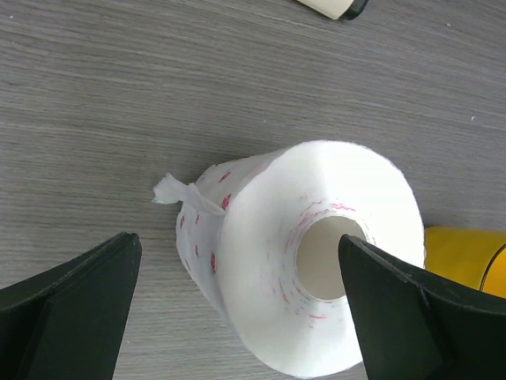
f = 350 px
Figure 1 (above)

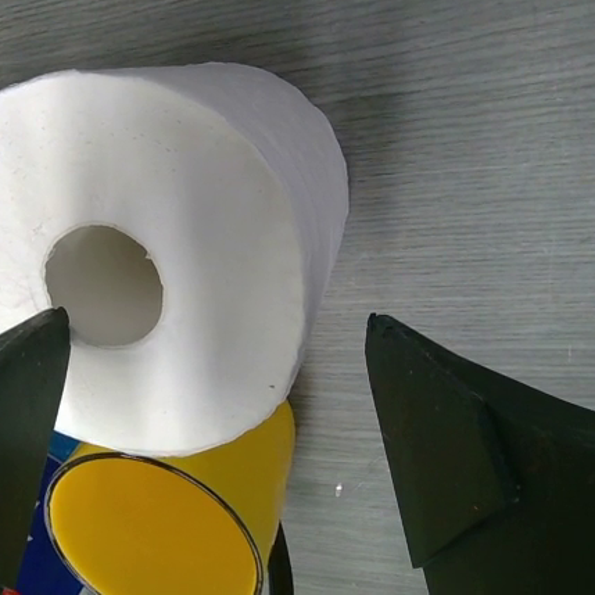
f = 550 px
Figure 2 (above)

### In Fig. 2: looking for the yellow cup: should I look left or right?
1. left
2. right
1.

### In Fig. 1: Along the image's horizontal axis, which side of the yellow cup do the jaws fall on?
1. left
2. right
1.

